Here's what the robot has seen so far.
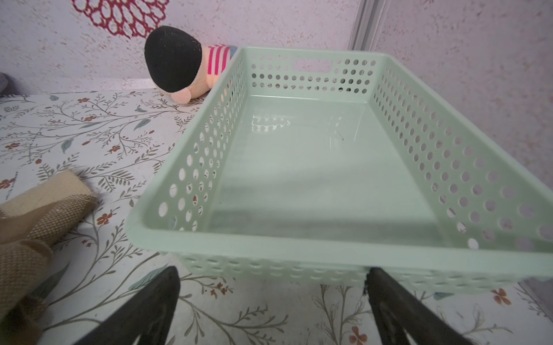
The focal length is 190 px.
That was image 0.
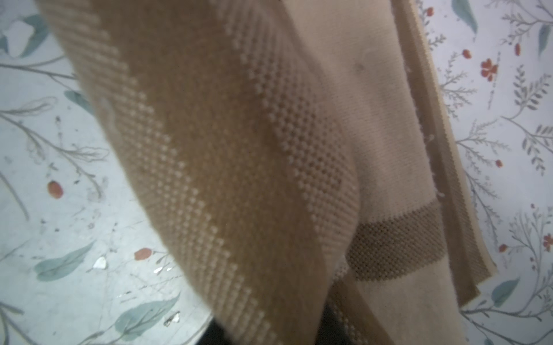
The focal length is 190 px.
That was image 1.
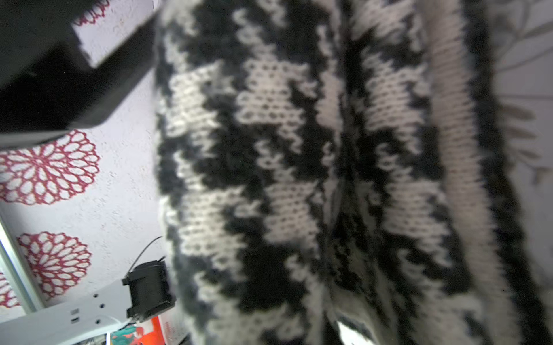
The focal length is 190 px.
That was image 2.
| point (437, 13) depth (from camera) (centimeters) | 5.6 |
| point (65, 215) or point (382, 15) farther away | point (65, 215) |
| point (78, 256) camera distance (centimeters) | 57.0 |
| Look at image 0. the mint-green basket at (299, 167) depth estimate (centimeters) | 24.9 |
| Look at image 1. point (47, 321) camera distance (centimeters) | 9.2 |
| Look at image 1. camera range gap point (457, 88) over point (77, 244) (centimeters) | 4.8 |
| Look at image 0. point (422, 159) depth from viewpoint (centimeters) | 22.3 |
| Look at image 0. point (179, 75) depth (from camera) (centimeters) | 31.4 |
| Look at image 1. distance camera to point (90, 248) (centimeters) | 9.6 |
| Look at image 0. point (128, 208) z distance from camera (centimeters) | 20.6 |
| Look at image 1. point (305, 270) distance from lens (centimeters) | 6.3 |
